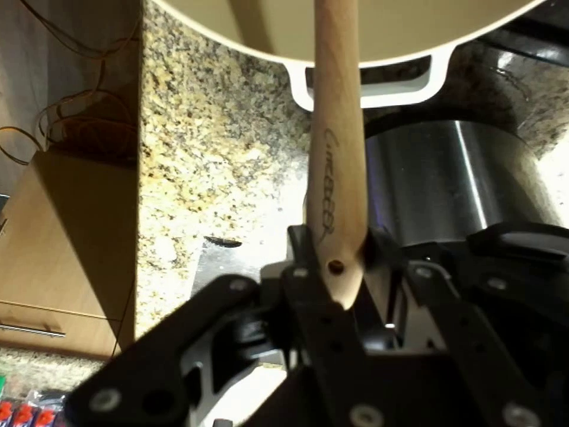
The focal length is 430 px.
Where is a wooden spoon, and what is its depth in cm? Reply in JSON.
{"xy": [336, 142], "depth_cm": 16.5}
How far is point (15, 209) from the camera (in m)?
1.46
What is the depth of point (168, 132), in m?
0.49
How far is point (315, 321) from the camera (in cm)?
9.7
